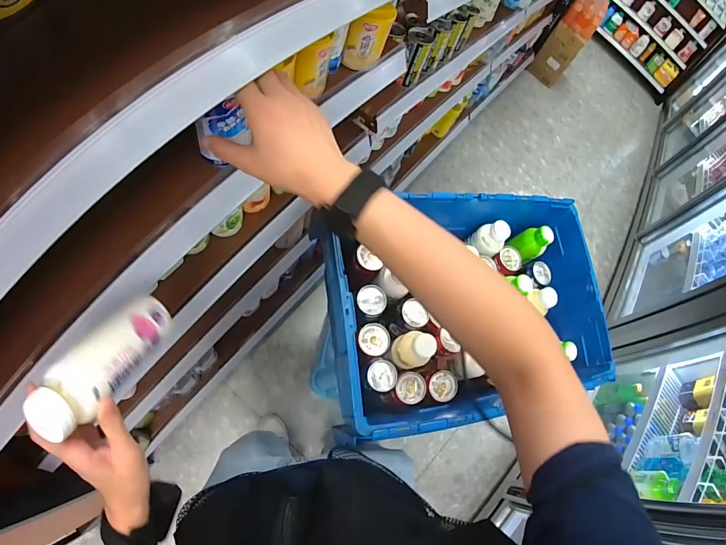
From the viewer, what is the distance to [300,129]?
1.032ft

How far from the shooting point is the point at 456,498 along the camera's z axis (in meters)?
1.31

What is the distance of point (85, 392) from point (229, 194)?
0.29 m

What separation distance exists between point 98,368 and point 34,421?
66 mm

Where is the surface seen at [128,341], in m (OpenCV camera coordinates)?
(-0.189, 0.056, 0.296)

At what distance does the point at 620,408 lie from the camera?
4.057 feet

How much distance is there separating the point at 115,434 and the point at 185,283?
1.315 ft

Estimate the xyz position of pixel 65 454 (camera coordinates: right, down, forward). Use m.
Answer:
(-0.218, 0.137, 0.229)

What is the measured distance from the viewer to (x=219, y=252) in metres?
0.67

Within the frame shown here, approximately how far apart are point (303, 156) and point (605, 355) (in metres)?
0.81

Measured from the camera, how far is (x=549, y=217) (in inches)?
34.02

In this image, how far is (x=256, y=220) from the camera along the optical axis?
0.70 meters

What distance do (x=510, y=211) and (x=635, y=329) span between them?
3.029 feet

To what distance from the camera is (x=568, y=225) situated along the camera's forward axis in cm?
88.1

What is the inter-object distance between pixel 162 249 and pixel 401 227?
0.26 metres

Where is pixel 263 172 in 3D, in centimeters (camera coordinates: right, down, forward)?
(-7.8, -8.1, 32.1)

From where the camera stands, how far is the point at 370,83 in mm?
594

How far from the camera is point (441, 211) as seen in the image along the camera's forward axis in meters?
0.88
